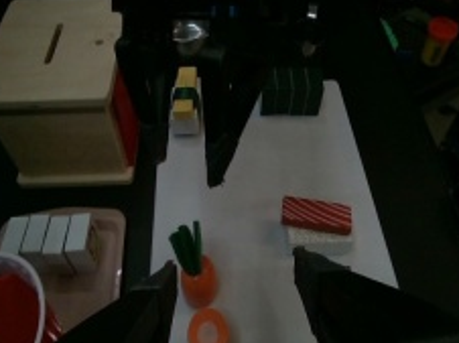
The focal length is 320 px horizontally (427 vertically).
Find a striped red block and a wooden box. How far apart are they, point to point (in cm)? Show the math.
Striped red block: pixel (299, 212), depth ≈ 34.9 cm
Wooden box: pixel (47, 82), depth ≈ 33.7 cm
Difference in the image plane ≈ 29.0 cm
Depth difference = 34.9 − 33.7 = 1.2 cm
Total distance = √(difference in the image plane² + depth difference²) = √(29.0² + 1.2²) = 29.0 cm
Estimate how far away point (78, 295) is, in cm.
34.4
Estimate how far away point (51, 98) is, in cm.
32.6
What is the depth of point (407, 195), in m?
0.408
